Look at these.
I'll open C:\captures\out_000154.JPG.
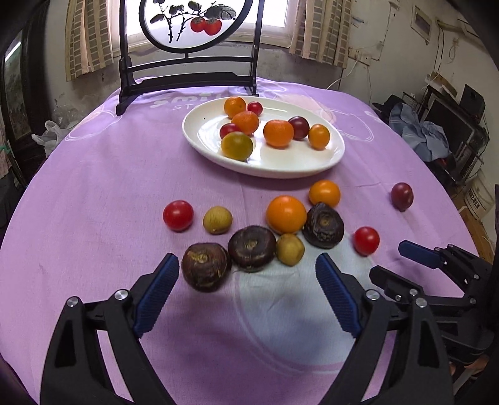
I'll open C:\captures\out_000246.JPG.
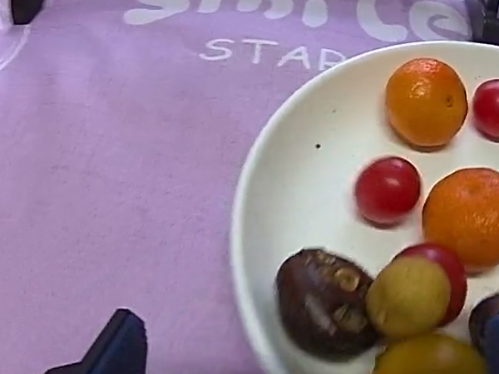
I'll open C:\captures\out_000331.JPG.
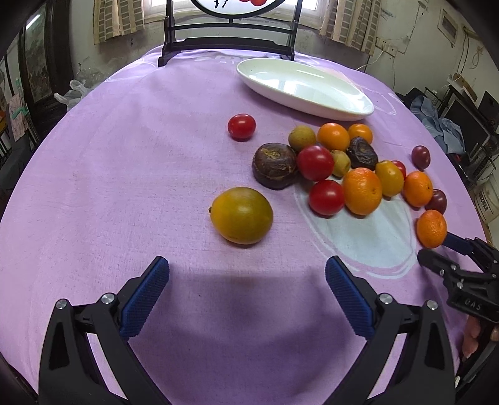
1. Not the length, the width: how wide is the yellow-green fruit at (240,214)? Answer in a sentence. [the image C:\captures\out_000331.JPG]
The physical width of the yellow-green fruit at (240,214) comes out to 3.9 centimetres.
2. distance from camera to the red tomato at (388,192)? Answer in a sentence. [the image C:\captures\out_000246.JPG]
The depth of the red tomato at (388,192) is 21.0 centimetres.
